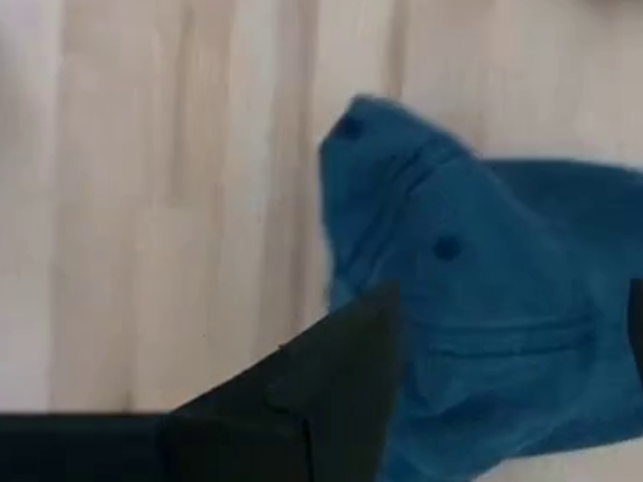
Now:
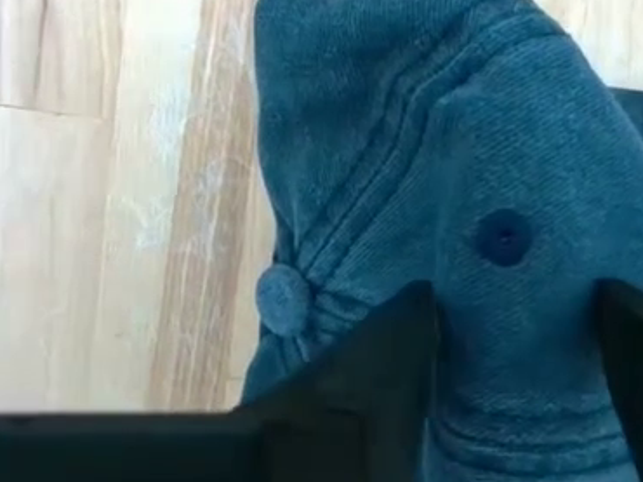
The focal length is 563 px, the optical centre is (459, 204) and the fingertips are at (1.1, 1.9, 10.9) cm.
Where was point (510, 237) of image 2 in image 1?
[452, 253]
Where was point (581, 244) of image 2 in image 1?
[486, 253]
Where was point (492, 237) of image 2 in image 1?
[442, 248]
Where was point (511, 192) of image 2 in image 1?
[450, 232]
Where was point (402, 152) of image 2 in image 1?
[395, 214]
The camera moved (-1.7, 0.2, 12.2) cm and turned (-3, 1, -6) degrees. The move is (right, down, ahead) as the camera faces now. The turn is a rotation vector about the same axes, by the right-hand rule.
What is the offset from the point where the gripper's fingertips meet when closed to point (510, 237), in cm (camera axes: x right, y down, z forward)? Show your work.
Same point in image 1: (452, 253)
Lens distortion: small
Corrected for the turn = (452, 253) rotated by (3, -1, 6) degrees = (439, 222)
Disparity in x = 439 - 510 = -71 px
Pixels from centre = 439 - 459 = -20 px
Depth = (focal length * move right - pixels from centre * move ahead) / disparity = (563 * (-1.7) - (-20) * 12.2) / (-71) = (-957.1 - (-244)) / (-71) = -713.1 / (-71) = 10.0 cm
Right of the camera = (x - centre x) * depth / focal length = (510 - 459) * 10.0 / 563 = 0.9 cm
Down from the camera = (y - centre y) * depth / focal length = (237 - 204) * 10.0 / 563 = 0.6 cm
Offset = (right, down, depth) - fingertips = (0.9, 0.6, 10.0) - (1.1, 1.9, 10.9) = (-0.2, -1.3, -0.9) cm
Would closing now pinch that exact spot? maybe
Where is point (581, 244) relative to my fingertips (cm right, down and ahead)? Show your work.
Same point in image 1: (486, 253)
Lens distortion: small
Corrected for the turn = (486, 253) rotated by (3, -1, 6) degrees = (472, 225)
Disparity in x = 472 - 581 = -109 px
Pixels from centre = 472 - 459 = 13 px
Depth = (focal length * move right - pixels from centre * move ahead) / disparity = (563 * (-1.7) - 13 * 12.2) / (-109) = (-957.1 - 158.6) / (-109) = -1115.7 / (-109) = 10.2 cm
Right of the camera = (x - centre x) * depth / focal length = (581 - 459) * 10.2 / 563 = 2.2 cm
Down from the camera = (y - centre y) * depth / focal length = (244 - 204) * 10.2 / 563 = 0.7 cm
Offset = (right, down, depth) - fingertips = (2.2, 0.7, 10.2) - (1.1, 1.9, 10.9) = (1.1, -1.2, -0.7) cm
Would closing now pinch that exact spot? maybe
